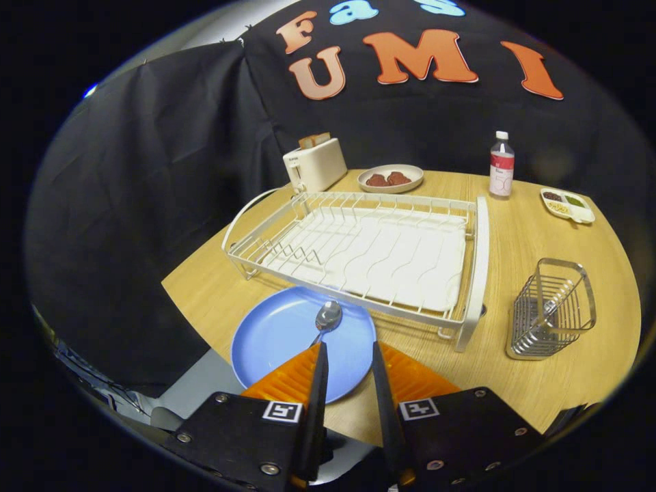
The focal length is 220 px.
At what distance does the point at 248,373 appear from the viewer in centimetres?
21.9

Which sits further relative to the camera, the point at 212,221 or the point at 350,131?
the point at 212,221

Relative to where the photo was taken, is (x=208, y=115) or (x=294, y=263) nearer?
(x=294, y=263)

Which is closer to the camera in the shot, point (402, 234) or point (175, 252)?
point (402, 234)

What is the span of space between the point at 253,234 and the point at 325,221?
0.544ft

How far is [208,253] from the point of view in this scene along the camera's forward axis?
0.563 m

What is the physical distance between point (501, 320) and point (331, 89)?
37.73 inches

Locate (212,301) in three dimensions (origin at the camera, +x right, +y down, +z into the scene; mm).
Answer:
(-229, 121, 384)

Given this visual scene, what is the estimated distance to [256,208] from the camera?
2.387ft

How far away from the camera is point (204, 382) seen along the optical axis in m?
0.966

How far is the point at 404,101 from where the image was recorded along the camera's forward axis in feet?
1.836

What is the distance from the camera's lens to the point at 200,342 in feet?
3.454

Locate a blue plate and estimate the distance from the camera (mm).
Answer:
(275,335), 273 mm

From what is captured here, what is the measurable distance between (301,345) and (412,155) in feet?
2.449

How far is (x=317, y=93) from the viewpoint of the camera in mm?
715

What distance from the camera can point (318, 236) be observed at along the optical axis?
0.457m

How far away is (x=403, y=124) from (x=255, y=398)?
83.3cm

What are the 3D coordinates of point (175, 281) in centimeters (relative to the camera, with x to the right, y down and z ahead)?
(-42.2, 10.6, 50.4)
